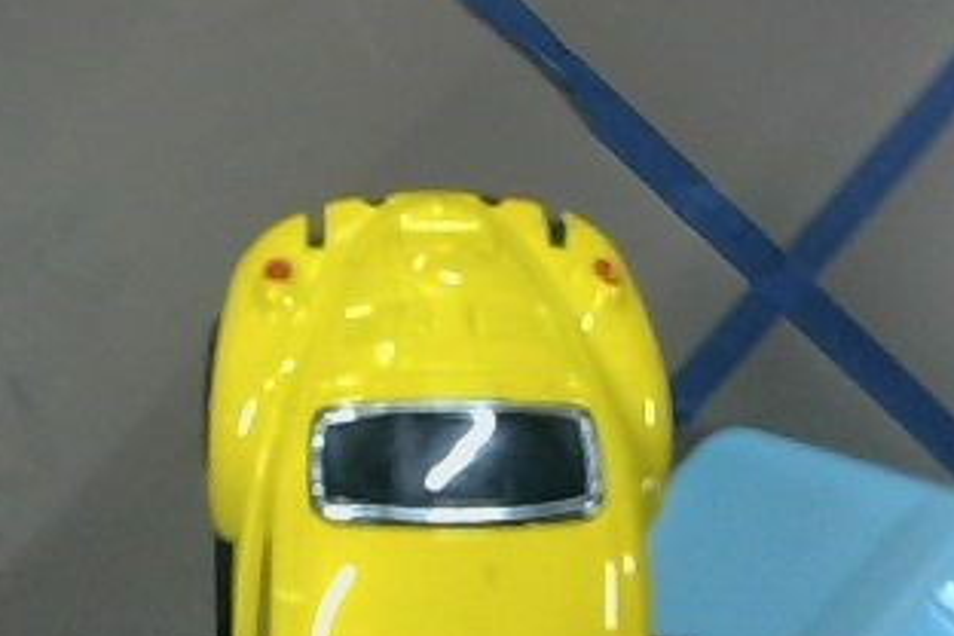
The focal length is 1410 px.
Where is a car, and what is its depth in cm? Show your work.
Position in the image: (438, 426)
Edges: (221, 568), (646, 568)
Size in the image = 646 - 221 = 425 px
Physical size ≈ 4.2 cm
Distance = focal length · physical size / size in the image = 1410 · 4.2 / 425 = 13.9 cm
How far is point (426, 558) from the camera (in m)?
0.133
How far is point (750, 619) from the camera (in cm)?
24.3
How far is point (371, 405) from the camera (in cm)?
13.8
